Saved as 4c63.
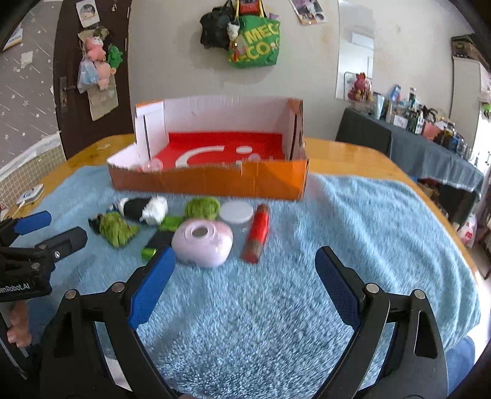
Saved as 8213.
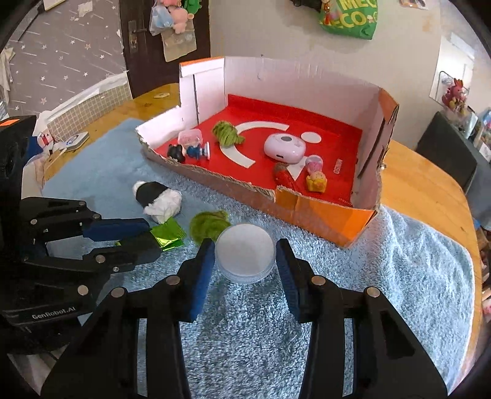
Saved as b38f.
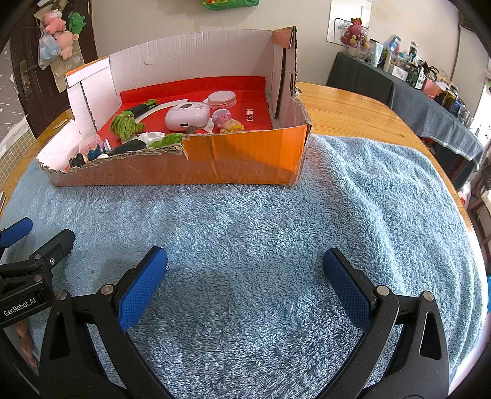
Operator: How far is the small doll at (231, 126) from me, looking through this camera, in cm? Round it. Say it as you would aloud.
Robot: Sixteen centimetres.
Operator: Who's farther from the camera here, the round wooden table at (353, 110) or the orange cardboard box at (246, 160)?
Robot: The round wooden table.
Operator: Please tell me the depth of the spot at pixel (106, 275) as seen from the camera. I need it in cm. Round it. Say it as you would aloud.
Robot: Nine centimetres.
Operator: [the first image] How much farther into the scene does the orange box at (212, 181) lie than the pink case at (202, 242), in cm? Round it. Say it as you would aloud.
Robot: Seven centimetres.
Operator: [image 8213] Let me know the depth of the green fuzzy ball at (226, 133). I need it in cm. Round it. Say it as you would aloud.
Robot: Twenty-three centimetres.
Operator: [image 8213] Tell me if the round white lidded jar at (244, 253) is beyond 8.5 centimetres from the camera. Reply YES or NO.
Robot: YES.
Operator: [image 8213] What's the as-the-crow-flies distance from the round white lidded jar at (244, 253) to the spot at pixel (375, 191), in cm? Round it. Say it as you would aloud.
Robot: Eleven centimetres.
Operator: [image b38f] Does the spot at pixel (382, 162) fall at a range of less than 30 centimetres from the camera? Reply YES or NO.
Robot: YES.
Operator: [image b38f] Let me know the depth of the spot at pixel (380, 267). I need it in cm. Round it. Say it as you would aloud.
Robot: Nine centimetres.
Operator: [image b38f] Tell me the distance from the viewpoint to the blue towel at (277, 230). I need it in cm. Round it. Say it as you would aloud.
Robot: Twelve centimetres.
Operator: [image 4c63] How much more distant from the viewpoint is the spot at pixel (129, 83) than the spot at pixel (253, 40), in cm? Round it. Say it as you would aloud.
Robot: Thirty-seven centimetres.
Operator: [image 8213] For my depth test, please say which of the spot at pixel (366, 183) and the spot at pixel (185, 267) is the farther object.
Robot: The spot at pixel (366, 183).
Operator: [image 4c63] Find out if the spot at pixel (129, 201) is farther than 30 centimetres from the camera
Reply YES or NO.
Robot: NO.
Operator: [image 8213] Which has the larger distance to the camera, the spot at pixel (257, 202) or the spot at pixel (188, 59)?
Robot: The spot at pixel (188, 59).
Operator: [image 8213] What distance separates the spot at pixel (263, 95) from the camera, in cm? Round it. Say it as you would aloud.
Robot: Thirty centimetres.
